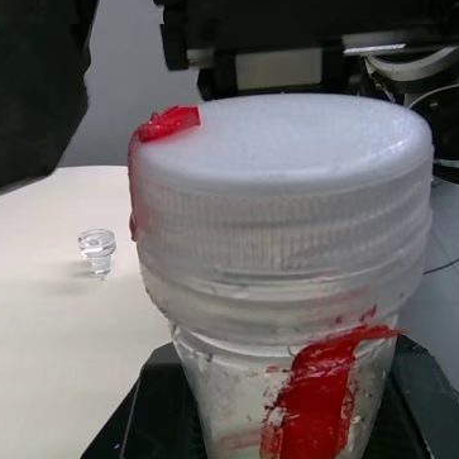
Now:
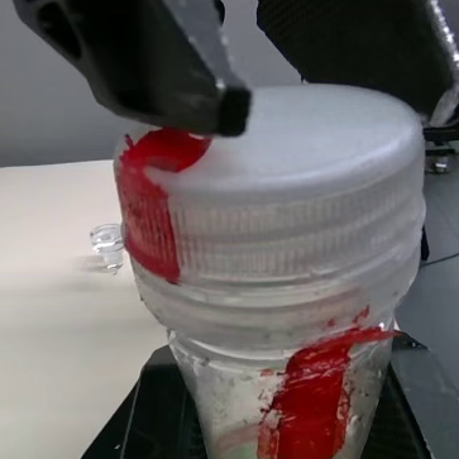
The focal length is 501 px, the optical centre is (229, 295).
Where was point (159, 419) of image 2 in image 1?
on the gripper
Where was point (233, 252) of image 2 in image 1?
moved
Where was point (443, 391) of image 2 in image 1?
on the gripper
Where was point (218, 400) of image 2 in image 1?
moved
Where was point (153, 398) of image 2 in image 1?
on the gripper
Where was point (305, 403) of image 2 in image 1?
on the gripper
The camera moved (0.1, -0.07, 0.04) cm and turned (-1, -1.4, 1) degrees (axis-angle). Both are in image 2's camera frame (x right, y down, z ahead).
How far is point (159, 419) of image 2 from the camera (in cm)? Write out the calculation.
Match in image 1: it moves with the camera, so can't triangulate
Depth ≈ 6.5 cm
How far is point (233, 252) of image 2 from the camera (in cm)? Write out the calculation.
Match in image 1: it moved, so can't triangulate
Depth ≈ 5.4 cm
